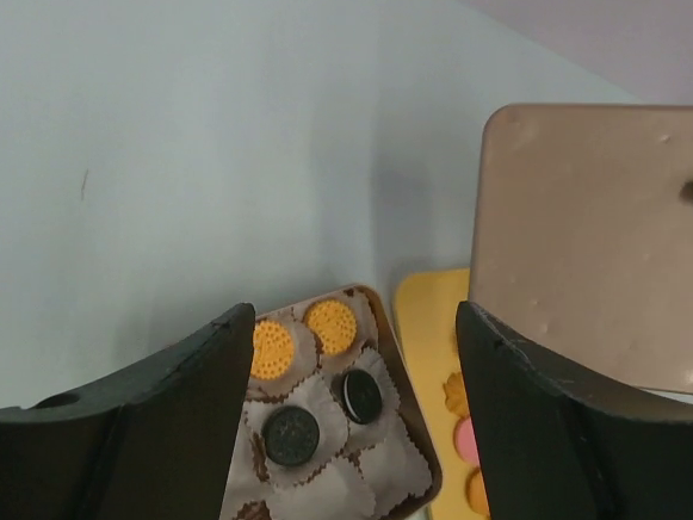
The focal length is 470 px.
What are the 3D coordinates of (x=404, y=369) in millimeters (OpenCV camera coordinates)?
(49, 91, 386)

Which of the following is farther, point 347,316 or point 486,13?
point 486,13

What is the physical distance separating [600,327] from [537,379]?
0.24 metres

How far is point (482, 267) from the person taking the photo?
1.007 feet

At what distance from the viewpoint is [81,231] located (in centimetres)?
35.4

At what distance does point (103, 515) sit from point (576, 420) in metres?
0.07

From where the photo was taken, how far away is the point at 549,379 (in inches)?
3.29

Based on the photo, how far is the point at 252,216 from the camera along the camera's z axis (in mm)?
418

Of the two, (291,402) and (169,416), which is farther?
(291,402)

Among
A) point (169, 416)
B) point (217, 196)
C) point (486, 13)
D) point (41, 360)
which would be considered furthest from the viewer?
point (486, 13)

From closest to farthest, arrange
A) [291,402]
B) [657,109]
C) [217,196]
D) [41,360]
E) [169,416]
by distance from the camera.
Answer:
[169,416] < [657,109] < [41,360] < [291,402] < [217,196]

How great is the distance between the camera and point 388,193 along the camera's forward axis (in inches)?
19.41

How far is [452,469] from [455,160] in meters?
0.34

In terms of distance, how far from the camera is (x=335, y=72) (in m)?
0.50

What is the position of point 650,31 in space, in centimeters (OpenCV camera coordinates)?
(43.7, -32.8, 64.9)

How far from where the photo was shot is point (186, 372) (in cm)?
9.3

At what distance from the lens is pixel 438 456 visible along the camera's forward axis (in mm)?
372

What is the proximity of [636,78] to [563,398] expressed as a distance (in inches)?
33.74

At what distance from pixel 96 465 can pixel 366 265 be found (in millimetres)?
402

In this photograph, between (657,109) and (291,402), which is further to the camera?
(291,402)

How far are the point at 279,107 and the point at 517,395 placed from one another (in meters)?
0.42

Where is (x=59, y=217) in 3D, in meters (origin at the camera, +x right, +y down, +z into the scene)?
(-0.214, -0.031, 0.350)

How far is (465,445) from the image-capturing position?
17.59 inches
